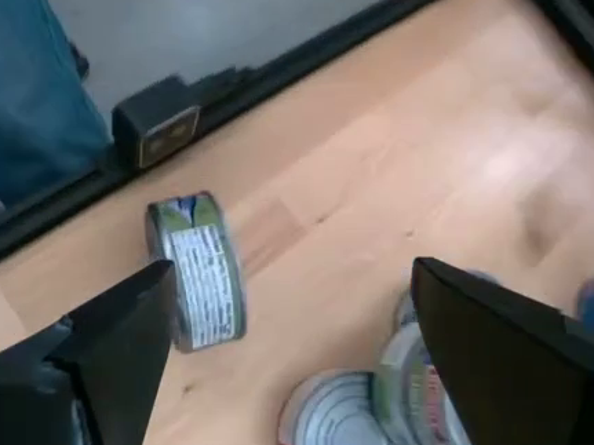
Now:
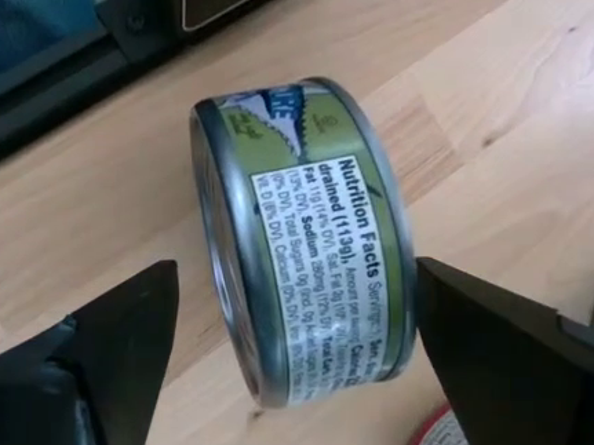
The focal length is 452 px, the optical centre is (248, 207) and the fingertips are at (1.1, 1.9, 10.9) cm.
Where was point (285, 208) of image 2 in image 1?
[184, 245]
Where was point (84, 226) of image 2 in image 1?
[83, 276]
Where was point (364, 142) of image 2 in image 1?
[219, 219]
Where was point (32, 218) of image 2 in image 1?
[52, 272]
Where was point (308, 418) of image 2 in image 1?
[221, 389]
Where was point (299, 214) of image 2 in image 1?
[190, 247]
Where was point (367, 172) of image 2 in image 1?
[219, 230]
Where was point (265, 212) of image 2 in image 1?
[176, 248]
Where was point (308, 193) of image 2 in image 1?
[194, 239]
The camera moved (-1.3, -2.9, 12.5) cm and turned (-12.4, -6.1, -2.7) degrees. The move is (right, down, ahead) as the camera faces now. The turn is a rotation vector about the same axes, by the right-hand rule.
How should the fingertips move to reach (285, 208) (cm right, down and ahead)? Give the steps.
In image 1: (184, 245)
Lens distortion: small
Without the rotation = (184, 245) rotated by (12.4, 6.1, 2.7) degrees = (233, 145)
Parallax in y = 145 - 208 = -63 px
Pixels from centre = 145 - 207 = -62 px
Depth = (focal length · move down - pixels from centre · move ahead) / parallax = (452 · (-2.9) - (-62) · 12.5) / (-63) = (-1310.8 - (-775)) / (-63) = -535.8 / (-63) = 8.5 cm
Right of the camera = (x - centre x) · depth / focal length = (285 - 248) · 8.5 / 452 = 0.7 cm
Down from the camera = (y - centre y) · depth / focal length = (208 - 207) · 8.5 / 452 = 0.0 cm
Offset = (right, down, depth) - fingertips = (0.7, 0.0, 8.5) - (1.1, 1.9, 10.9) = (-0.4, -1.9, -2.4) cm
Between the fingers? no
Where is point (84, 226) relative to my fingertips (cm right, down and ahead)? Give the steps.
In image 1: (83, 276)
Lens distortion: small
Without the rotation = (83, 276) rotated by (12.4, 6.1, 2.7) degrees = (136, 171)
Parallax in y = 171 - 226 = -55 px
Pixels from centre = 171 - 207 = -36 px
Depth = (focal length · move down - pixels from centre · move ahead) / parallax = (452 · (-2.9) - (-36) · 12.5) / (-55) = (-1310.8 - (-450)) / (-55) = -860.8 / (-55) = 15.7 cm
Right of the camera = (x - centre x) · depth / focal length = (84 - 248) · 15.7 / 452 = -5.7 cm
Down from the camera = (y - centre y) · depth / focal length = (226 - 207) · 15.7 / 452 = 0.7 cm
Offset = (right, down, depth) - fingertips = (-5.7, 0.7, 15.7) - (1.1, 1.9, 10.9) = (-6.8, -1.2, 4.8) cm
Between the fingers? no
